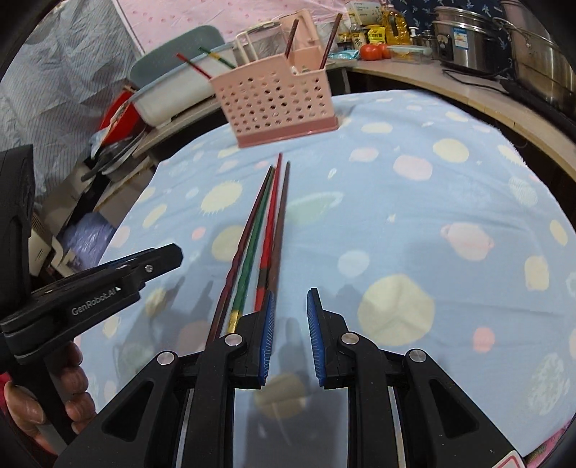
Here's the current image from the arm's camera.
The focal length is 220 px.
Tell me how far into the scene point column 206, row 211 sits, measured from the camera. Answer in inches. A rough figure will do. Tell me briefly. Estimated at 11 in.
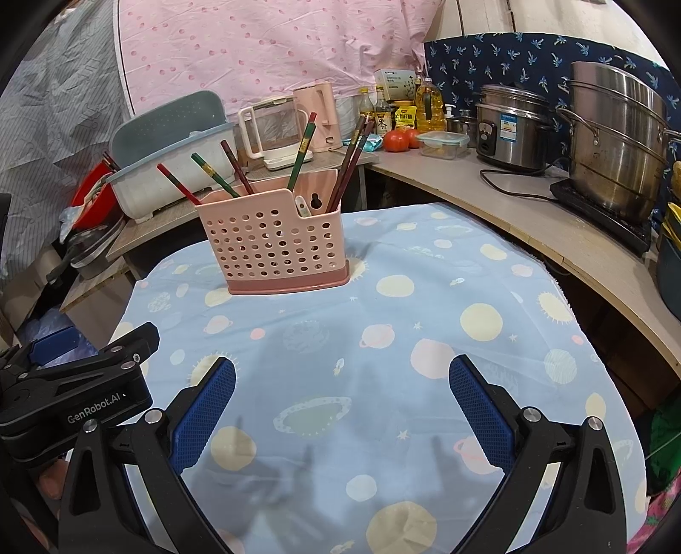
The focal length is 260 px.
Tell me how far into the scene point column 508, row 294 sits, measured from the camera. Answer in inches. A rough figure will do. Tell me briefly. Estimated at 12 in.
